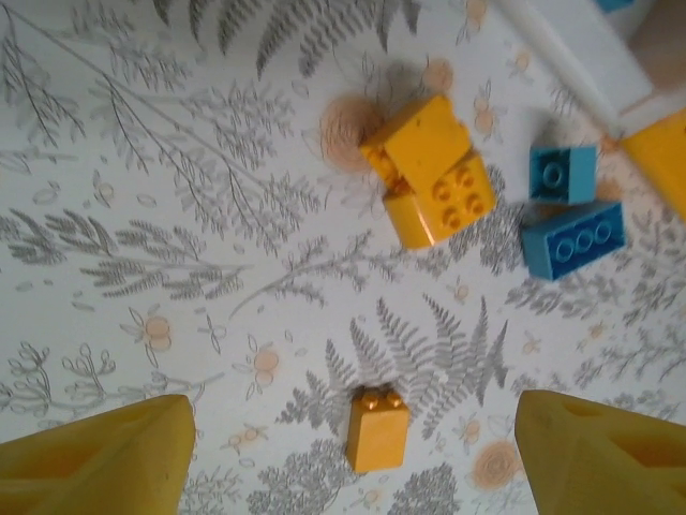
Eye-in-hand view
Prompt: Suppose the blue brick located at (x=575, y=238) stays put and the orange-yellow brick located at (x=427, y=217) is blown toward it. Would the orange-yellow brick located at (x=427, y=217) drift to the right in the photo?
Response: Yes

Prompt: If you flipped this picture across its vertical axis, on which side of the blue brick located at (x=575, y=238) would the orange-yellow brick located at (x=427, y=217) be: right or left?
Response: Right

